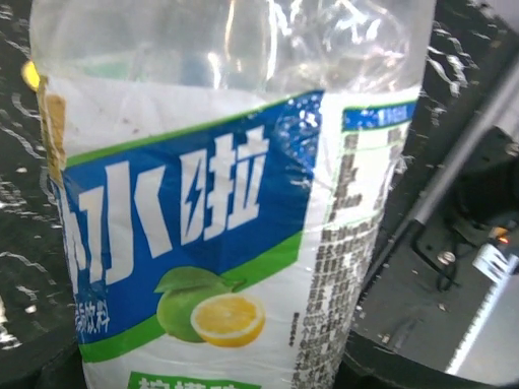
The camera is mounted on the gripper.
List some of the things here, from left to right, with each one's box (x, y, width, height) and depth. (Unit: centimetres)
- yellow object: [21, 61, 19, 30], 37.2 cm
- yellow object: [191, 294, 74, 53], 6.7 cm

